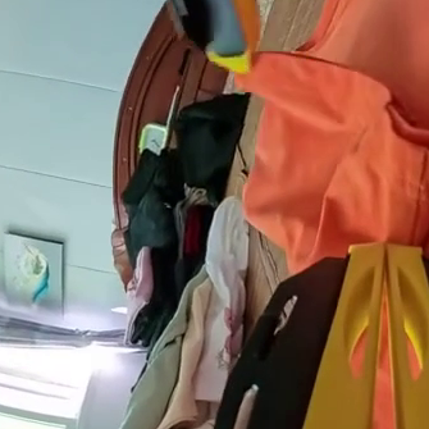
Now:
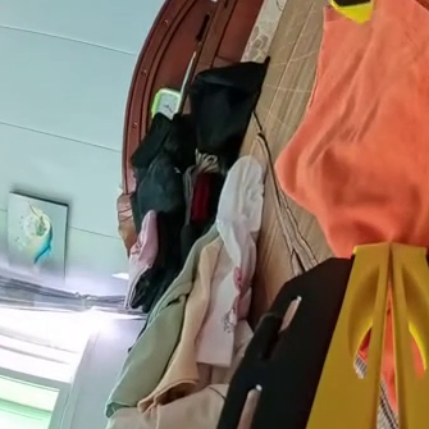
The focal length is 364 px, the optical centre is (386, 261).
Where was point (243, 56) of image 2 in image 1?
[225, 89]
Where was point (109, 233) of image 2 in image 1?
[105, 269]
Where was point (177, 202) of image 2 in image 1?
[169, 237]
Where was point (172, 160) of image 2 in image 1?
[162, 196]
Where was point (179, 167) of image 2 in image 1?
[169, 202]
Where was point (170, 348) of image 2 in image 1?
[170, 388]
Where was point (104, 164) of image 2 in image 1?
[96, 201]
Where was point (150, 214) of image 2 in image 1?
[144, 250]
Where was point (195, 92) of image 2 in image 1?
[180, 127]
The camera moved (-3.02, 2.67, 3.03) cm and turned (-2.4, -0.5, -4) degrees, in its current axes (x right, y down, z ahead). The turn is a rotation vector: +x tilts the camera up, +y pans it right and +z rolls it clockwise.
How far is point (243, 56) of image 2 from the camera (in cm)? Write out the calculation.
In image 1: (225, 89)
Lens distortion: too large to triangulate
Estimated depth: about 179.2 cm
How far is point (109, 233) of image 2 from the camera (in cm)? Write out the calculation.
In image 1: (105, 269)
Lens distortion: too large to triangulate
Estimated depth: about 236.7 cm
